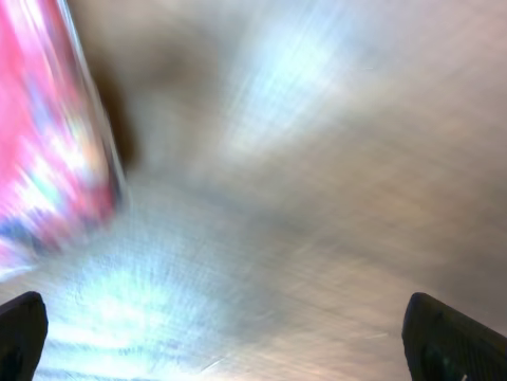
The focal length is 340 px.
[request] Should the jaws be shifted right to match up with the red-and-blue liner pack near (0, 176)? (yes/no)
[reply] No.
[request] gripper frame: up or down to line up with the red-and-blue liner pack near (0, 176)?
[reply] Up.
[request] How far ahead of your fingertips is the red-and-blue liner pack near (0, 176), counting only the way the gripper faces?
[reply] Approx. 0.02 m.
